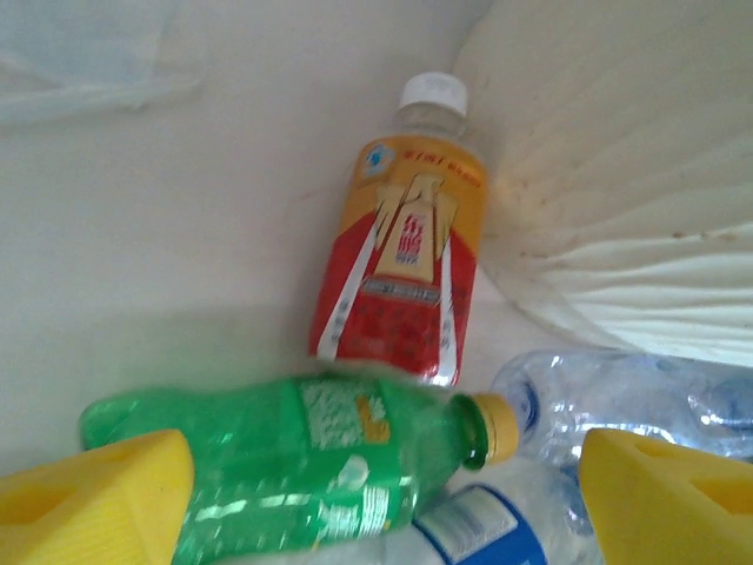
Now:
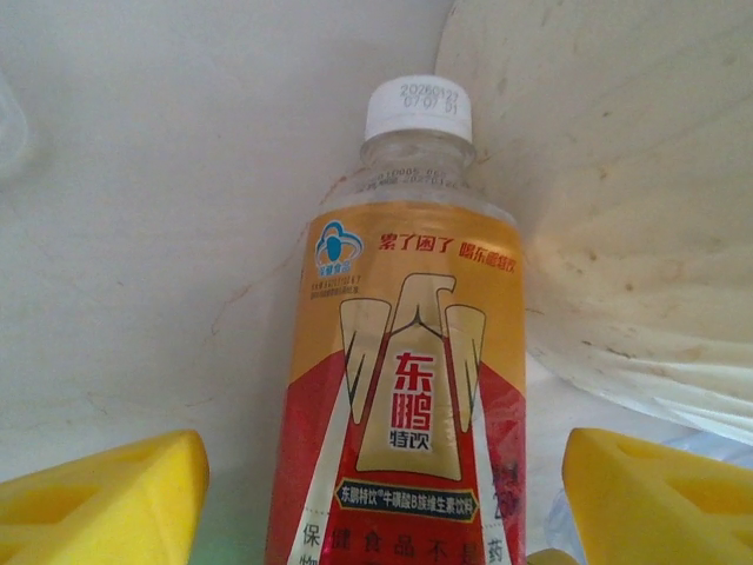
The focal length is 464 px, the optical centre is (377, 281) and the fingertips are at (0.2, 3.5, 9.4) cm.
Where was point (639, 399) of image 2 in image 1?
[554, 300]
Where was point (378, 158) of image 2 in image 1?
[406, 120]
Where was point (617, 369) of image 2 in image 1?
[540, 272]
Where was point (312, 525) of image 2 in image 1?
[345, 301]
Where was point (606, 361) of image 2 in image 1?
[534, 268]
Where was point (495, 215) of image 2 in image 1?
[472, 152]
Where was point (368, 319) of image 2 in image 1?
[392, 194]
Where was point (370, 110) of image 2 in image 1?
[404, 90]
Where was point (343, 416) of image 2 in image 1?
[370, 245]
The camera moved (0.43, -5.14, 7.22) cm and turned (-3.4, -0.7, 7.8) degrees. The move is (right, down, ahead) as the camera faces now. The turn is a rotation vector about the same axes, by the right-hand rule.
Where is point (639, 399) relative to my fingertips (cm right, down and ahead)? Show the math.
In image 1: (554, 300)
Lens distortion: small
Without the rotation = (554, 300) rotated by (3.4, 0.7, -7.8) degrees = (560, 248)
Disparity in y = 248 - 399 = -151 px
Pixels from centre = 248 - 281 = -33 px
Depth = (focal length · move down - pixels from centre · move ahead) / disparity = (464 · (-5.14) - (-33) · 7.22) / (-151) = (-2384.96 - (-238.26)) / (-151) = -2146.7 / (-151) = 14.2 cm
Right of the camera = (x - centre x) · depth / focal length = (639 - 377) · 14.2 / 464 = 8.0 cm
Down from the camera = (y - centre y) · depth / focal length = (399 - 281) · 14.2 / 464 = 3.6 cm
From the fingertips = (right, down, depth) - fingertips = (8.0, 3.6, 14.2) - (0.2, 3.5, 9.4) = (7.8, 0.1, 4.8) cm
Is that point where the fingertips would close? no
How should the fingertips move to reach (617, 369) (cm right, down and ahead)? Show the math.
In image 1: (540, 272)
Lens distortion: small
Without the rotation = (540, 272) rotated by (3.4, 0.7, -7.8) degrees = (542, 222)
Disparity in y = 222 - 369 = -147 px
Pixels from centre = 222 - 281 = -59 px
Depth = (focal length · move down - pixels from centre · move ahead) / disparity = (464 · (-5.14) - (-59) · 7.22) / (-147) = (-2384.96 - (-425.98)) / (-147) = -1958.98 / (-147) = 13.3 cm
Right of the camera = (x - centre x) · depth / focal length = (617 - 377) · 13.3 / 464 = 6.9 cm
Down from the camera = (y - centre y) · depth / focal length = (369 - 281) · 13.3 / 464 = 2.5 cm
From the fingertips = (right, down, depth) - fingertips = (6.9, 2.5, 13.3) - (0.2, 3.5, 9.4) = (6.7, -1.0, 3.9) cm
Is that point where the fingertips would close? no
